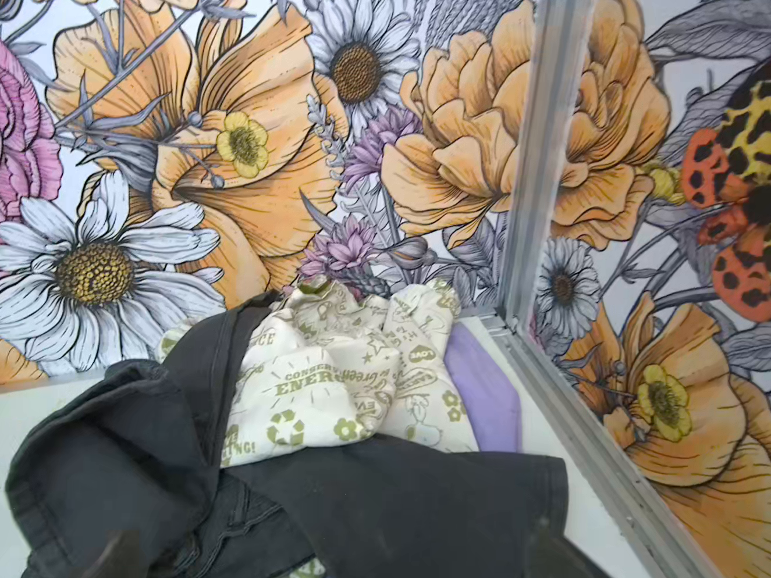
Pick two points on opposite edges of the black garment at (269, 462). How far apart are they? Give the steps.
Real size ≈ 38.2 cm
Endpoints: (43, 421), (564, 516)
Size in pixels = √((564 − 43)² + (516 − 421)²) = 530 px
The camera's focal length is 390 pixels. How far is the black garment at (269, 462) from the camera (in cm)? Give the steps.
Depth = focal length × real size / size in pixels = 390 × 38.2 / 530 = 28.1 cm
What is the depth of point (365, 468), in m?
0.28
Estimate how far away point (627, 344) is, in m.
0.40
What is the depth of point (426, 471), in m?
0.30
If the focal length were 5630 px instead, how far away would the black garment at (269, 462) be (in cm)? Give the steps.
Depth = focal length × real size / size in pixels = 5630 × 38.2 / 530 = 405.8 cm
